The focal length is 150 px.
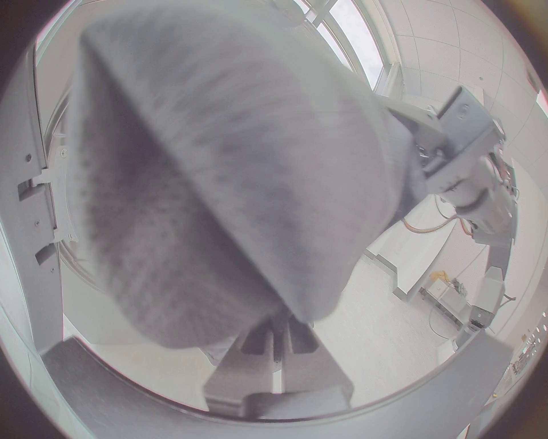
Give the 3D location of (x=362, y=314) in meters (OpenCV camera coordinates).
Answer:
(0.611, 0.653, 0.821)

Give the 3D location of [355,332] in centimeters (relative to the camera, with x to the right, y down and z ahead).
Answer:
(46.7, 64.8, 65.5)

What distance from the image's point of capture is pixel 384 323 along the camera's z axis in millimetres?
791

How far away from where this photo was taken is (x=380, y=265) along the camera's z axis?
1873mm

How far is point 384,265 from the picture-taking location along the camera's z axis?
196.1 cm

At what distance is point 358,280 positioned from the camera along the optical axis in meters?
1.242

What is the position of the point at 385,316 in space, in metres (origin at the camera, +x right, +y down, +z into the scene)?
(0.883, 0.769, 0.873)

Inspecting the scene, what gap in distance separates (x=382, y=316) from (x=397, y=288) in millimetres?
633

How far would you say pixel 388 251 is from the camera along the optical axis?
6.389ft

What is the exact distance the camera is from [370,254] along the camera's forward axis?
196.7 centimetres

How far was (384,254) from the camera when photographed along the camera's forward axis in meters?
1.991

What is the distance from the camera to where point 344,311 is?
794 mm

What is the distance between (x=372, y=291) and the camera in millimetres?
1154
